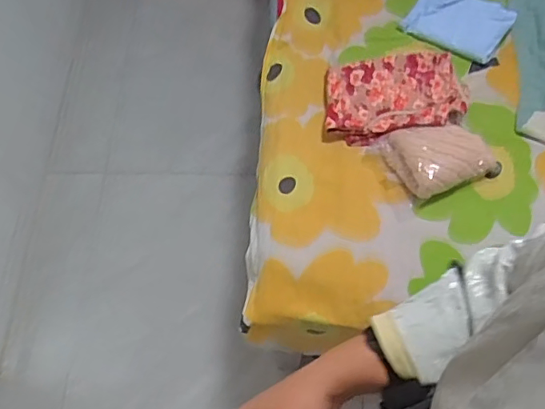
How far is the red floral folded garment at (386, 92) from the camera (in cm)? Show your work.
Opposite edges: (324, 121), (462, 86)
True size ≈ 30.4 cm
Apparent size = √((462 − 324)² + (121 − 86)²) = 142 px
Focal length ≈ 540 px
Distance from the camera = focal length × true size ÷ apparent size = 540 × 30.4 ÷ 142 = 115.6 cm
